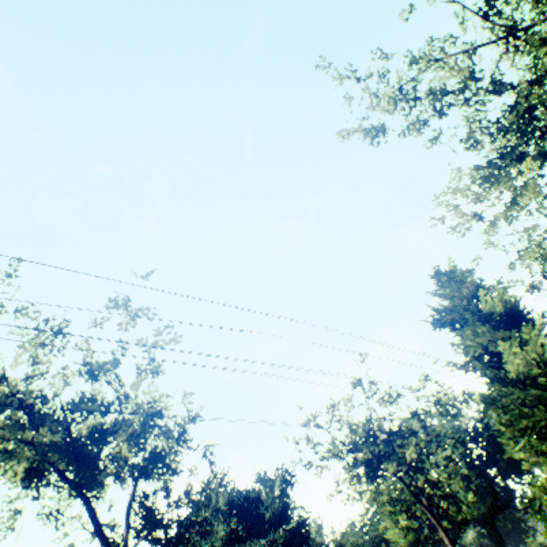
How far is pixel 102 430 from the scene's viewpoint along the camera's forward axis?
920 inches

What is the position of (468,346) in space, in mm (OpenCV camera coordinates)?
(9628, 3567, 22414)

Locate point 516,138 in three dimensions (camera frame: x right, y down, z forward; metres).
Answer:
(8.87, -5.02, 16.41)

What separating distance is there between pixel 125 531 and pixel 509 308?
23.8 m

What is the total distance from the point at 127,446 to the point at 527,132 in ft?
90.9

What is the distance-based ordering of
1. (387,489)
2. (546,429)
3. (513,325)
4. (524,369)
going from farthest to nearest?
(387,489) → (513,325) → (524,369) → (546,429)

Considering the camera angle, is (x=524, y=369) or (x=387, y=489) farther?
(x=387, y=489)

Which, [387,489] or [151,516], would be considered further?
[387,489]

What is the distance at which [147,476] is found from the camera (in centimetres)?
2734

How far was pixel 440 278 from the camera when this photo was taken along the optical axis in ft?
76.5

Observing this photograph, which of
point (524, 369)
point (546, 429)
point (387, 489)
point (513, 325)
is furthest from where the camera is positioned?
point (387, 489)

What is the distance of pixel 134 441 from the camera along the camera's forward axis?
26.7 m

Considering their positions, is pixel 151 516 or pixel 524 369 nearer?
pixel 524 369

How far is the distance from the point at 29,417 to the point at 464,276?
24.3m

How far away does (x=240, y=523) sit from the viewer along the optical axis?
186 feet

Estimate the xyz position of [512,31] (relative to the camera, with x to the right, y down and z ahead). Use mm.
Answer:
(8210, -8394, 15314)

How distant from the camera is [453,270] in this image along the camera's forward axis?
2426 cm

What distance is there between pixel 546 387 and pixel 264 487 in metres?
53.2

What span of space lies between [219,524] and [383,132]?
56.3 m

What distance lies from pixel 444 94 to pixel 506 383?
13166mm

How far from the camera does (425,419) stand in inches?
1814

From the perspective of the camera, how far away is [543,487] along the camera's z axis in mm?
17906

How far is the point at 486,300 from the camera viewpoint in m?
23.2
